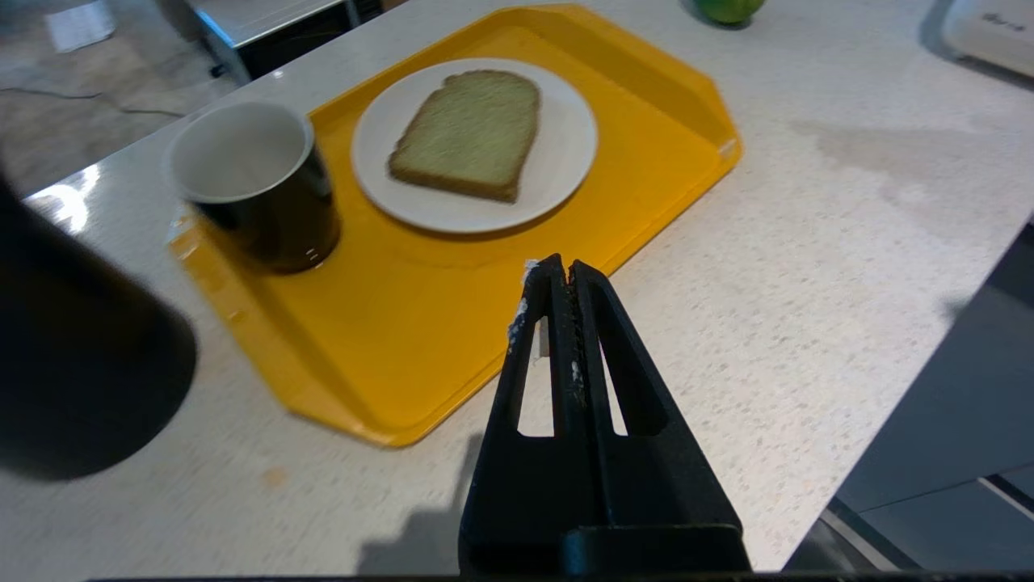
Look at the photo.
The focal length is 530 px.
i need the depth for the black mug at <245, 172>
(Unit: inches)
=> About 14.9 inches from the camera.
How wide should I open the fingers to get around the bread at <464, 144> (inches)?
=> About 4.0 inches across.
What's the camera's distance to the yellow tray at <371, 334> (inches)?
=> It's roughly 14.5 inches from the lens.
